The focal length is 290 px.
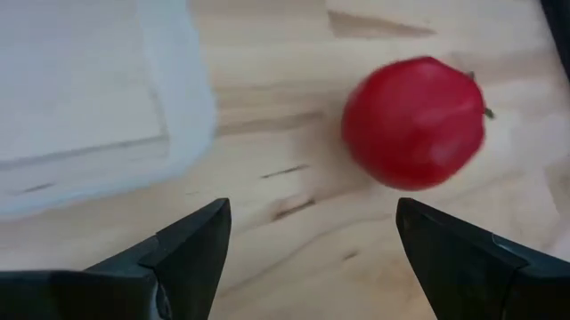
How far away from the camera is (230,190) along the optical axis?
14.4cm

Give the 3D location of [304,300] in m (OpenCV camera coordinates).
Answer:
(0.008, 0.072, 0.149)

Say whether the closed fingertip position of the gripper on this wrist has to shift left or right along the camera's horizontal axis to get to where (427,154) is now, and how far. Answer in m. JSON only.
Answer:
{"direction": "right", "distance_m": 0.053}

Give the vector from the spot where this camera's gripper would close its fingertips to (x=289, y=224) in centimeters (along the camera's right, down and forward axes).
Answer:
(-0.9, 1.4, 4.4)

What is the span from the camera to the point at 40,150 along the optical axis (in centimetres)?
11.6

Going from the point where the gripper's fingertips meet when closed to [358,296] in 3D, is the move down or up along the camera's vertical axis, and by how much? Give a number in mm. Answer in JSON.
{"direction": "down", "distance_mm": 57}

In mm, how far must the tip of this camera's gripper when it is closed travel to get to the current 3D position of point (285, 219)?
47

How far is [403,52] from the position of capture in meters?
0.214

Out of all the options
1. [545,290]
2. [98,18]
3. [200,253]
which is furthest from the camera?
[98,18]

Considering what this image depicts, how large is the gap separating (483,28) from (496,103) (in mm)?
73

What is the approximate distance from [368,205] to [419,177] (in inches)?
1.81

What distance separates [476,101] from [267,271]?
12.7cm

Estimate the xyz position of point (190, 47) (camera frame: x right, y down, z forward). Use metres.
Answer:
(-0.051, -0.060, 0.149)

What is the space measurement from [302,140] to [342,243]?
6.3 cm

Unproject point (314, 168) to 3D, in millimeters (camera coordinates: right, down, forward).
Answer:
(15, 3, 166)

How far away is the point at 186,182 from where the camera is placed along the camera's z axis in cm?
13.7

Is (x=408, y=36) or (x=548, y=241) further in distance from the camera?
(x=548, y=241)

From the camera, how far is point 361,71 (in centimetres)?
19.4

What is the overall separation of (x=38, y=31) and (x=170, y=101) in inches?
2.31

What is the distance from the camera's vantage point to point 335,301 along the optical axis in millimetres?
157

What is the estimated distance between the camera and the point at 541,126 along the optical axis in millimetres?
275

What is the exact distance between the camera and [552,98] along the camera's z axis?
292 millimetres

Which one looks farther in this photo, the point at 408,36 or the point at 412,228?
the point at 408,36

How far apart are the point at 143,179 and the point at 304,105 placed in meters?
0.095

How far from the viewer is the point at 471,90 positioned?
13.1cm

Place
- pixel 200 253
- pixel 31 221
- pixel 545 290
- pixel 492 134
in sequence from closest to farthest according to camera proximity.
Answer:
pixel 545 290 < pixel 200 253 < pixel 31 221 < pixel 492 134

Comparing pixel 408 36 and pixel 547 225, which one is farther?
pixel 547 225
